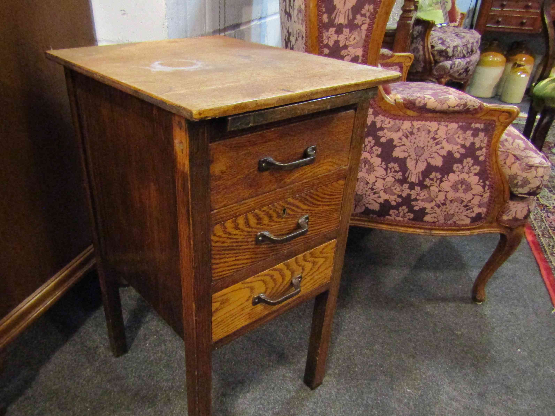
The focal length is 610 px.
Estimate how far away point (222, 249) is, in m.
1.08
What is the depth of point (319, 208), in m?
1.19
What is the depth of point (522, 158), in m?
1.58
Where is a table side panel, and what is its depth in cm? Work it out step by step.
Pixel: (133, 192)
Edge pixels: (108, 87), (181, 335)
Span in pixels = sqrt((181 - 108)^2 + (335 - 87)^2) = 259 px
Physical span ≈ 50.2 cm
Distance from the camera = focal length * physical span / span in pixels = 610 * 50.2 / 259 = 118.2 cm
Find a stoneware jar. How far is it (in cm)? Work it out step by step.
Pixel: (487, 71)
Edge pixels: (479, 97), (498, 42)
Span in pixels = sqrt((498 - 479)^2 + (97 - 42)^2) = 58 px
Physical span ≈ 35.9 cm
Distance from the camera = focal length * physical span / span in pixels = 610 * 35.9 / 58 = 377.6 cm
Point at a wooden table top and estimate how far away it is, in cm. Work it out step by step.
Pixel: (219, 74)
Edge pixels: (45, 54), (396, 79)
Span in pixels = sqrt((396 - 45)^2 + (79 - 54)^2) = 352 px
Physical span ≈ 62.7 cm
Distance from the camera = focal length * physical span / span in pixels = 610 * 62.7 / 352 = 108.7 cm
